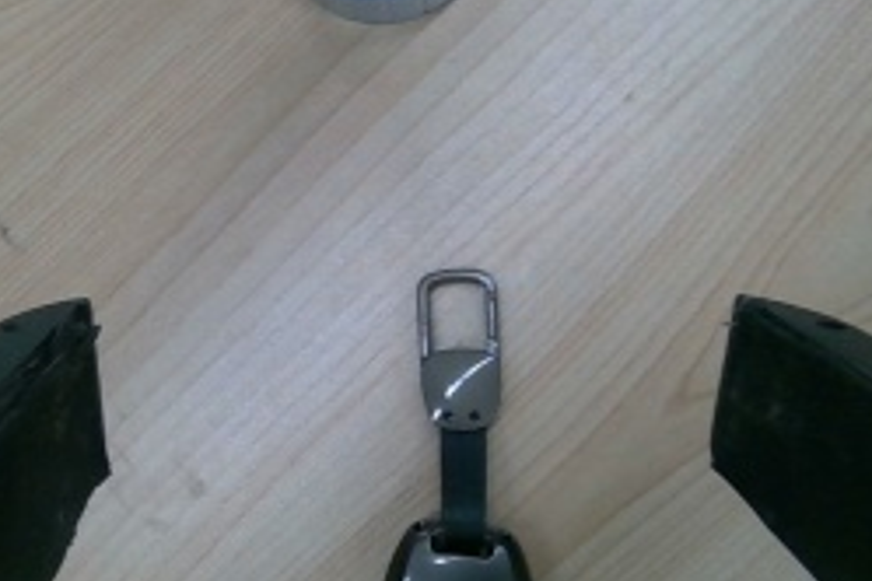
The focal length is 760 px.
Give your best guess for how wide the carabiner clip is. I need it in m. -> about 0.021 metres
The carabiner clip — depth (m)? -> about 0.199 metres
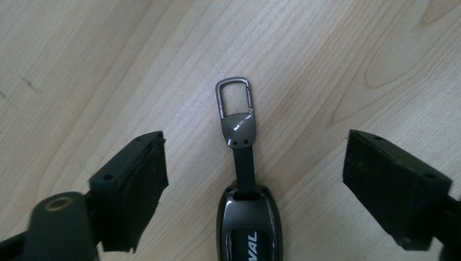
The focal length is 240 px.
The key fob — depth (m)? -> about 0.143 metres
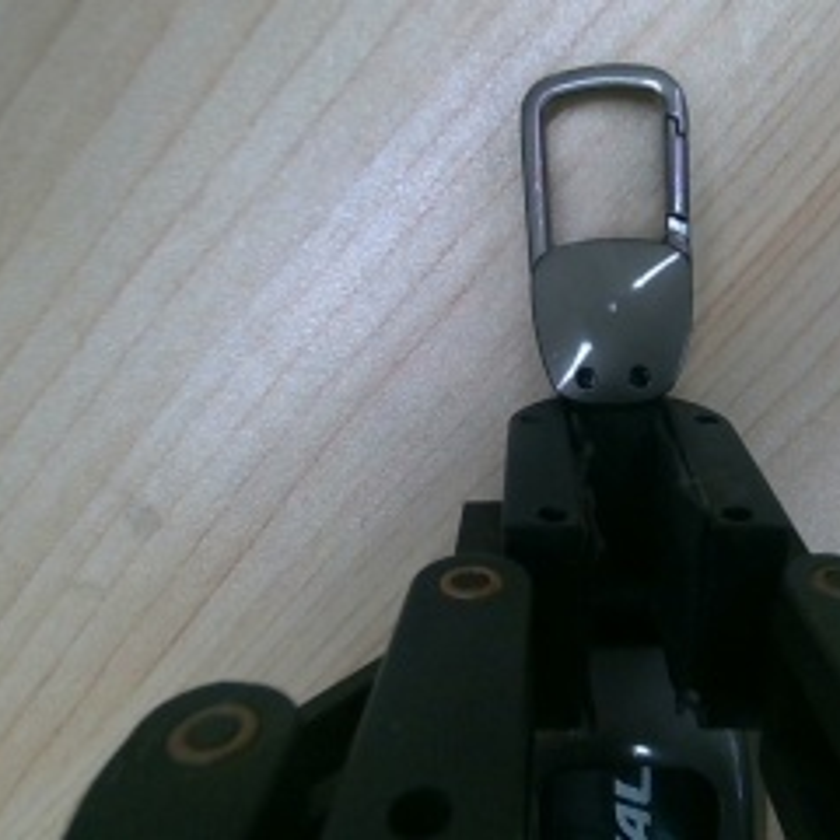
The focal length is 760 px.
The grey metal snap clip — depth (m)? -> about 0.085 metres
